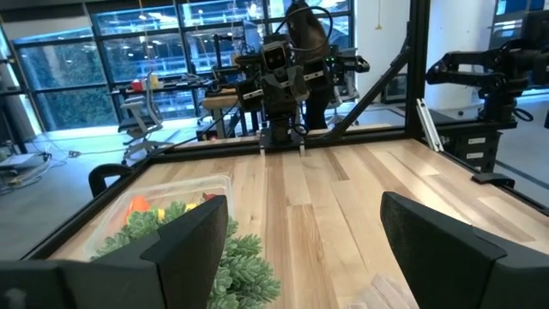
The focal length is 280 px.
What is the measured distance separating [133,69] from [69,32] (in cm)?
98.7

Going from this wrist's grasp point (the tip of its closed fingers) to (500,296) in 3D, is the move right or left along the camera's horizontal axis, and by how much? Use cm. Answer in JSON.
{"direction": "right", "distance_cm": 3.4}

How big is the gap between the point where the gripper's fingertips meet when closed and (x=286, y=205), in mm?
383

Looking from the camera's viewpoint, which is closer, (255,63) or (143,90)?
(255,63)

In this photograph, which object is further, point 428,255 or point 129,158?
point 129,158

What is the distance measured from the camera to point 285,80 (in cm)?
56.8

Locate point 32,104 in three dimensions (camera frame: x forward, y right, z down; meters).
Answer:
(4.068, -3.632, -0.787)

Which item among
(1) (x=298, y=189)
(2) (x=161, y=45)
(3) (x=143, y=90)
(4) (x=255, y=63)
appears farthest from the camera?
(2) (x=161, y=45)

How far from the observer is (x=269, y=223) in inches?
17.31

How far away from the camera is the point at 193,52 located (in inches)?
157.64

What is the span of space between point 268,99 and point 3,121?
4.65 metres

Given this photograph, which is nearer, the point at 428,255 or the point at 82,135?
the point at 428,255

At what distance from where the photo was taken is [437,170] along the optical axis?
0.56 metres

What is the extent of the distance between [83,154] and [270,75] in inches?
168.13

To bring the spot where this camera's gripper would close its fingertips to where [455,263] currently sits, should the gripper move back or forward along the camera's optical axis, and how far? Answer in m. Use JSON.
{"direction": "back", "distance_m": 0.043}

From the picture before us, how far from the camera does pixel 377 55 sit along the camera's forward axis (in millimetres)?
3915

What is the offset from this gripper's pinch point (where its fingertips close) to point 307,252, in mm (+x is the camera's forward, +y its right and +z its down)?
(258, 30, 107)

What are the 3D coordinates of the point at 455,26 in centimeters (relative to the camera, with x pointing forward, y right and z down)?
(332.5, 216.0, -158.8)

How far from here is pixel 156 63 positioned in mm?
4093

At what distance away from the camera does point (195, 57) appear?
158.36 inches

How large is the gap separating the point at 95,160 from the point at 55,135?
1351mm

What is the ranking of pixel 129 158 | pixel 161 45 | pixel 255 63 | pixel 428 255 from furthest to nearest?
pixel 161 45 → pixel 129 158 → pixel 255 63 → pixel 428 255

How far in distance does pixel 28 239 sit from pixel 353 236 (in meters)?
2.58

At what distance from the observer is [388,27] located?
3.80 metres

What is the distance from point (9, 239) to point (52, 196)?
722 mm

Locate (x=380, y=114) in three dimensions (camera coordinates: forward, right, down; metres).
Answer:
(3.264, 1.213, -0.504)

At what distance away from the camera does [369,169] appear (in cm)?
59.5
